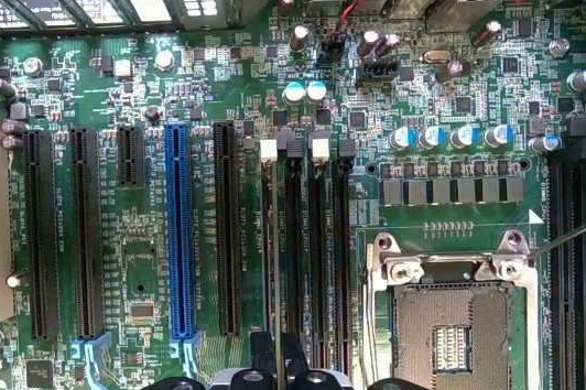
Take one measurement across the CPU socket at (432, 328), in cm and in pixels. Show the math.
Actual size ≈ 7.7 cm
Endpoints: (362, 328), (539, 328)
Size in the image = 539 - 362 = 177 px
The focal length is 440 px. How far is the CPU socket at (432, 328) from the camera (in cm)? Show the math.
Distance = focal length * actual size / size in the image = 440 * 7.7 / 177 = 19.1 cm
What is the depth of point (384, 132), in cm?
18.8
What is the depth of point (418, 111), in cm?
18.8
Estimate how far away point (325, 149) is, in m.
0.170
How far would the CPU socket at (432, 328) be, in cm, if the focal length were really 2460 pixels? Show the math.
Distance = focal length * actual size / size in the image = 2460 * 7.7 / 177 = 107.0 cm
